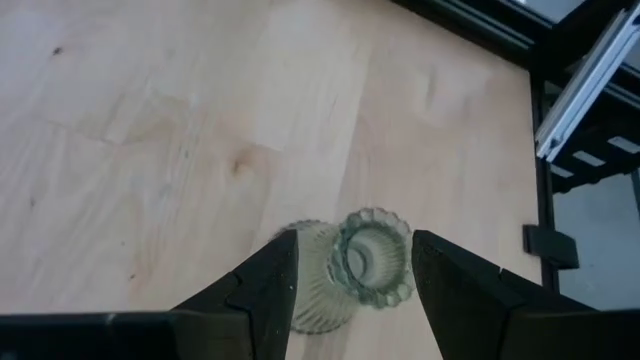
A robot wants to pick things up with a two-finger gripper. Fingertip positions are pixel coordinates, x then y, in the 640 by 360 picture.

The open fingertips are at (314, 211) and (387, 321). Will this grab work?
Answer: Yes

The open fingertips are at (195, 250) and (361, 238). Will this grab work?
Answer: No

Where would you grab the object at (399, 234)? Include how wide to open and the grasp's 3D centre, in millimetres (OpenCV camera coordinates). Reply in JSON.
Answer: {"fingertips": [[299, 208], [407, 313]], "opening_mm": 72, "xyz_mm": [15, 37, 154]}

